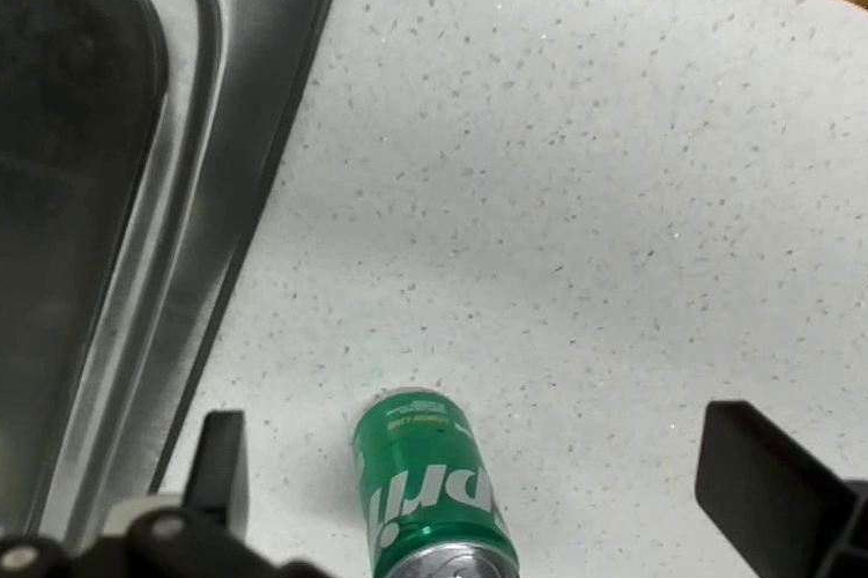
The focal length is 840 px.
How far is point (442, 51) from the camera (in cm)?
32.2
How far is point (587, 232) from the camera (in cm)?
36.1
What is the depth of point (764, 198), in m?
0.357
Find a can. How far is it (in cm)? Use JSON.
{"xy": [443, 557], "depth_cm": 31.6}
